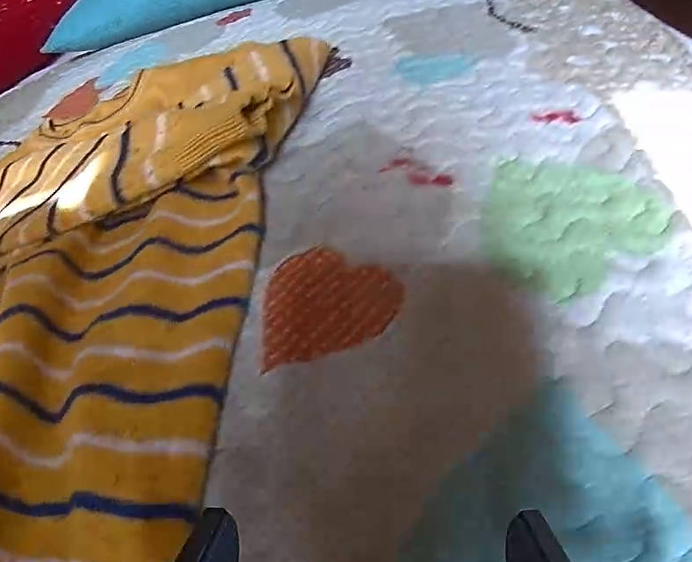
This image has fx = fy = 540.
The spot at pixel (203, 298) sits 210mm from the camera.
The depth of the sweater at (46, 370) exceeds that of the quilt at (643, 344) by 41mm.
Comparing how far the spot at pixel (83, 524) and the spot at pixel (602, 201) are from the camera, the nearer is the spot at pixel (83, 524).
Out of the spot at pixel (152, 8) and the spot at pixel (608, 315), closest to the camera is the spot at pixel (608, 315).
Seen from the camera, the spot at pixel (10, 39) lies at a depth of 760mm.
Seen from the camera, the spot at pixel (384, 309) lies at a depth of 190mm.
